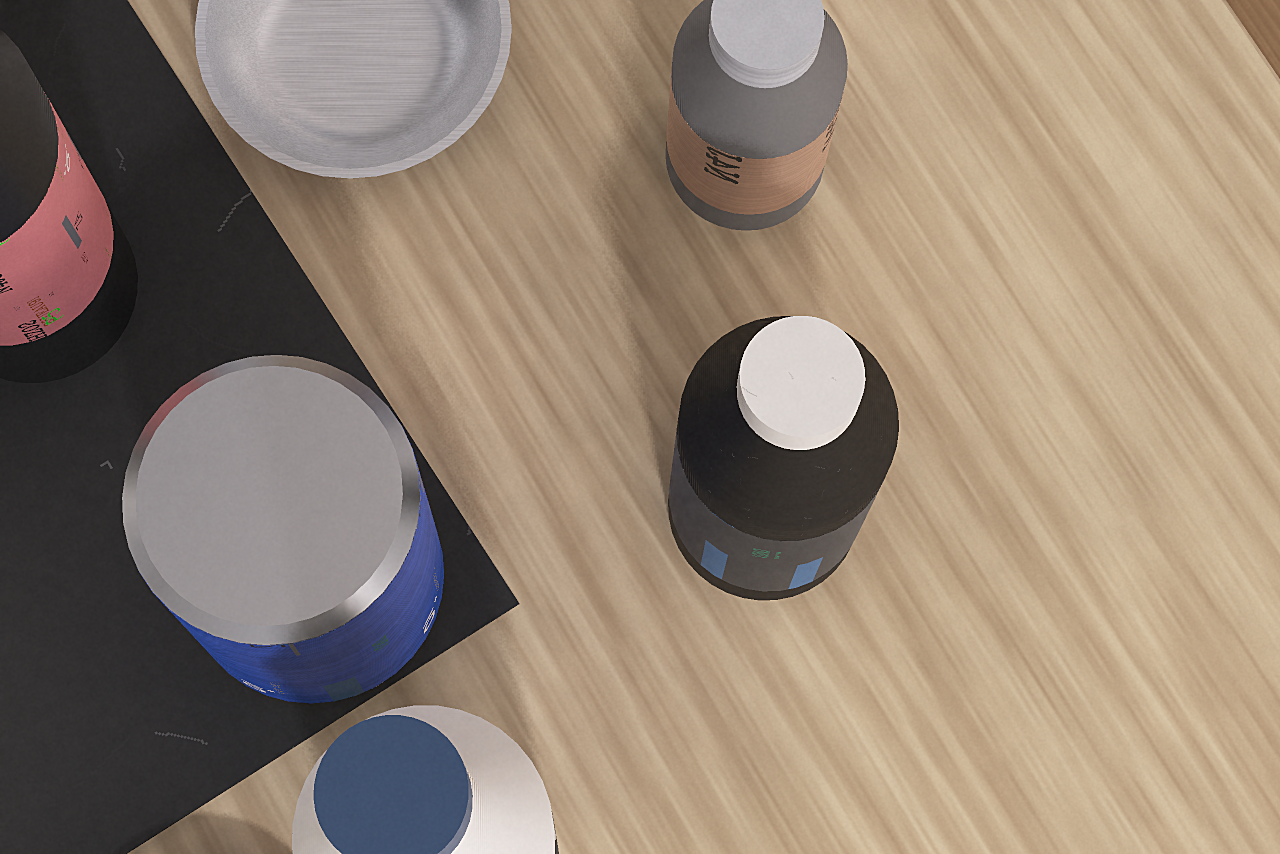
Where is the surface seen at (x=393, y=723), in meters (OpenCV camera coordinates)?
(-0.048, 0.058, 0.493)

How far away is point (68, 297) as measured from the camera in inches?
27.33

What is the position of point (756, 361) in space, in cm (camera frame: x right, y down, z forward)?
(2.8, -1.6, 60.3)

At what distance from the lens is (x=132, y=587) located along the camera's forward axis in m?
0.731

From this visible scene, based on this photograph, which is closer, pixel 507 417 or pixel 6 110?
pixel 6 110

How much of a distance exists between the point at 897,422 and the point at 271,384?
158 mm

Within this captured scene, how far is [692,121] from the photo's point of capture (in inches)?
27.49

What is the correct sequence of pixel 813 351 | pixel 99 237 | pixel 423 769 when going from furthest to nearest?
pixel 99 237 > pixel 813 351 > pixel 423 769

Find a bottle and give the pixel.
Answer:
[753, 108]

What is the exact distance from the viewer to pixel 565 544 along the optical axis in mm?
738

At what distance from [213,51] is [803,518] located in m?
0.248

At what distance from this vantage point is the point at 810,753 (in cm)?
72.4

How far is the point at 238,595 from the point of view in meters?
0.620

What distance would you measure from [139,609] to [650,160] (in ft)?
0.664

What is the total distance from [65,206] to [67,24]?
0.136m

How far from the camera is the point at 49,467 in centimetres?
73.9

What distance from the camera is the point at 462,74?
2.511ft

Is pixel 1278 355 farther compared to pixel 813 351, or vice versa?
pixel 1278 355
